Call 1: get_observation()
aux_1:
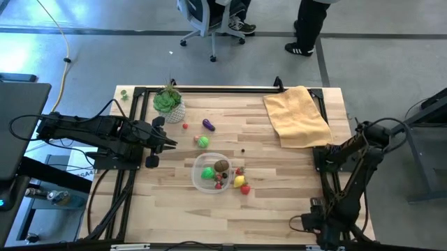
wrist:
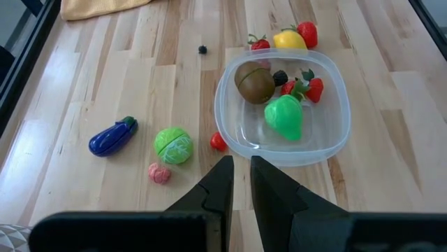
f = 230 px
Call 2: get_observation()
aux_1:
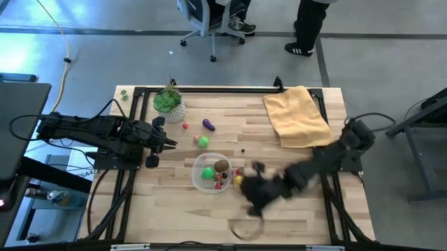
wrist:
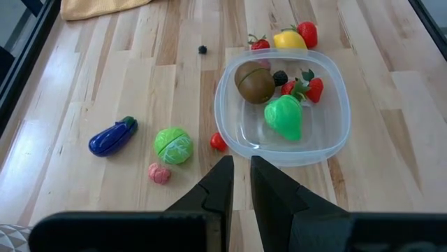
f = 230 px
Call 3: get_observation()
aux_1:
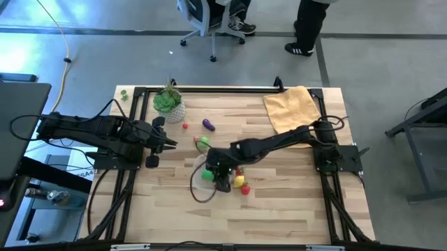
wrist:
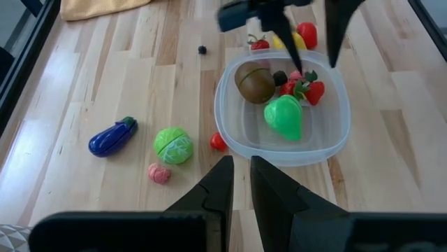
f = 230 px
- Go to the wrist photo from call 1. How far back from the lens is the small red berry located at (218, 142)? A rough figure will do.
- about 314 mm
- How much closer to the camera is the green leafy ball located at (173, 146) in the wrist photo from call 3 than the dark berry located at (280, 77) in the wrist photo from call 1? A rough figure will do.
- 55 mm
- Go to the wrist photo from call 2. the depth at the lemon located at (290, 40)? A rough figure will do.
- about 366 mm
